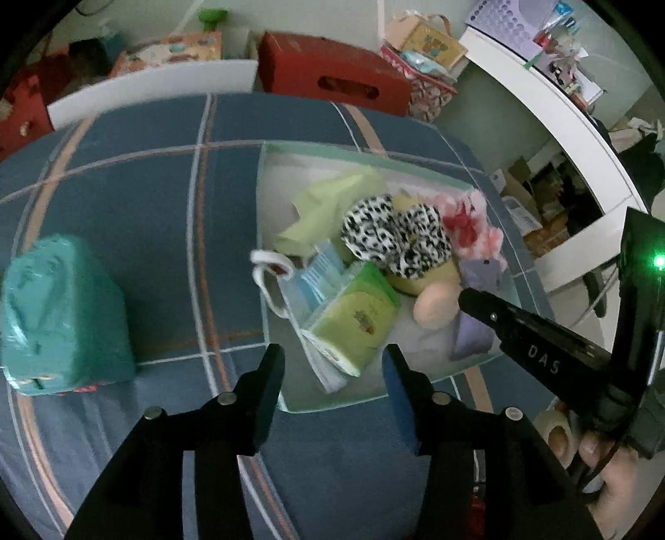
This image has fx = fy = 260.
(1) I'd like the distance from the camera to the surface at (248, 119). Report lengths in m. Number only.
Solution: 0.268
(2) I'd like the distance from the camera to the surface at (445, 172). Report lengths in m. Number only.
Solution: 0.362
(3) I'd like the distance from the camera to the surface at (269, 482). Report lengths in m. Number only.
Solution: 0.139
(4) I'd like the distance from the camera to the surface at (400, 394). Report lengths in m. Number only.
Solution: 0.088
(5) I'd like the distance from the camera to the surface at (451, 146). Report lengths in m. Number only.
Solution: 0.430
